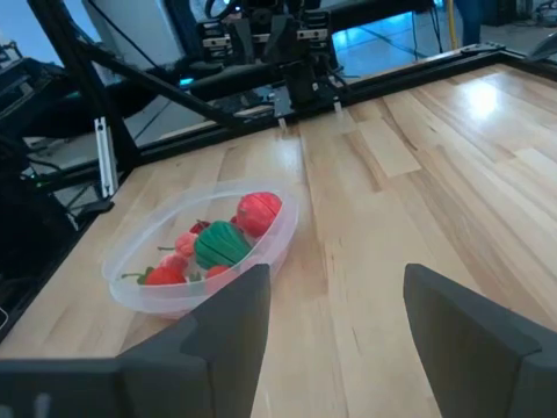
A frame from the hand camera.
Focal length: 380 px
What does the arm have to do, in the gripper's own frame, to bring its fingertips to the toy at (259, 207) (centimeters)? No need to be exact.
left: 6, then down: 7, then forward: 24
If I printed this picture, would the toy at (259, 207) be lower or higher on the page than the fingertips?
Higher
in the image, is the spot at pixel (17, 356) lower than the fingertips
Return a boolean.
True
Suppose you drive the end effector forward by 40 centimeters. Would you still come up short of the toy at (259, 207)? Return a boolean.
False
